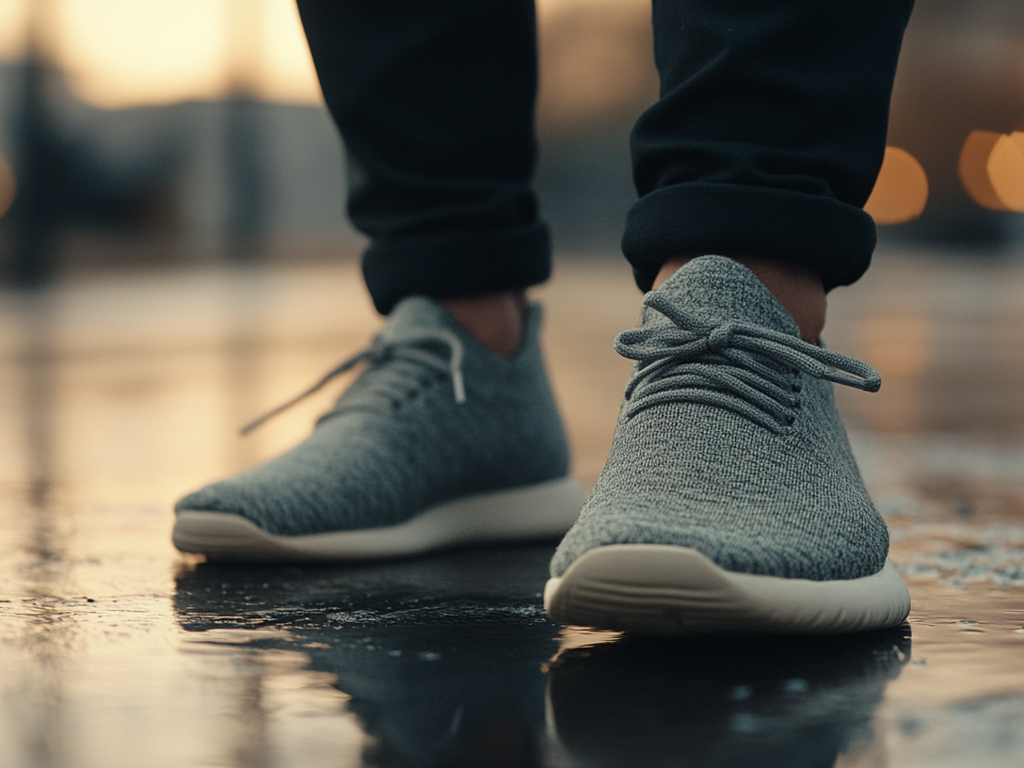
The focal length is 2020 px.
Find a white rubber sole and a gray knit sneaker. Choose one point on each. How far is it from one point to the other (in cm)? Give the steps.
White rubber sole: pixel (392, 539), depth ≈ 111.1 cm
Gray knit sneaker: pixel (407, 456), depth ≈ 113.7 cm
Difference across the image ≈ 4.5 cm
Depth difference = 113.7 - 111.1 = 2.6 cm
Distance = sqrt(difference across the image^2 + depth difference^2) = sqrt(4.5^2 + 2.6^2) = 5.2 cm
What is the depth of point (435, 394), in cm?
116.3
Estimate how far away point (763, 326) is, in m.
0.97
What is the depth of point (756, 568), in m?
0.87
